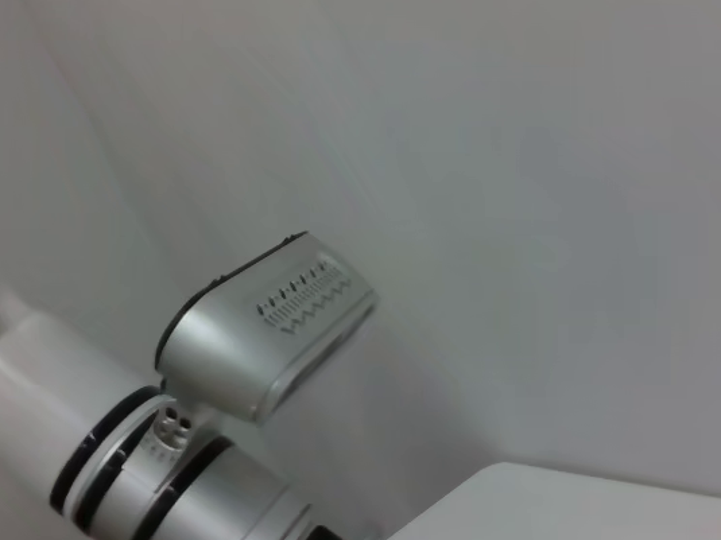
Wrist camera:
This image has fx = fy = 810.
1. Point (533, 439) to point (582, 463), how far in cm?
5.6 centimeters.
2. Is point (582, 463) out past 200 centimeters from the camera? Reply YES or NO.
NO.
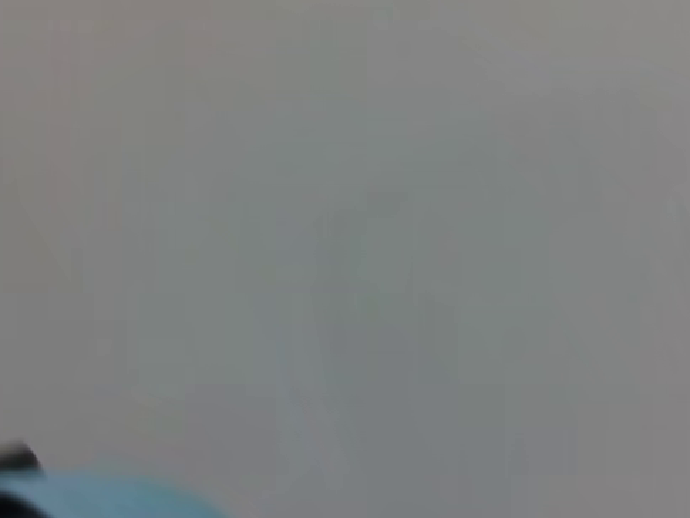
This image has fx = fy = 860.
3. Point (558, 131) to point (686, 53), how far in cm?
5.9 centimeters.
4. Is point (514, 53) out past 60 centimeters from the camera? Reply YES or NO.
NO.
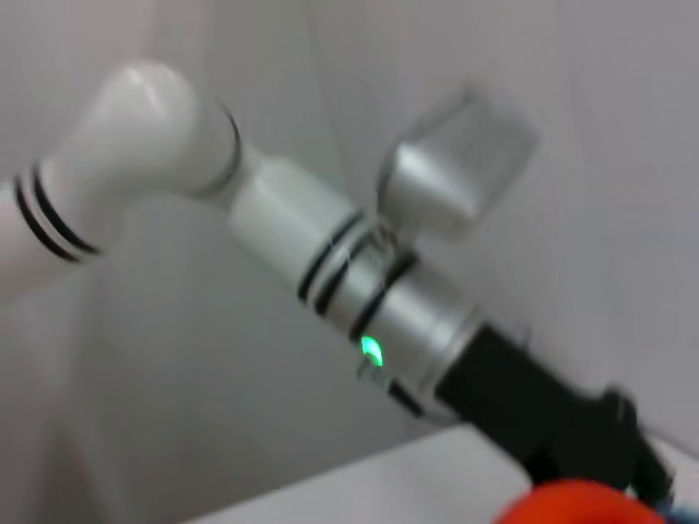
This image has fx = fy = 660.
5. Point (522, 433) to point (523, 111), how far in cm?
41.5 centimeters.
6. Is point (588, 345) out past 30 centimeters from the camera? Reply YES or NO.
YES.
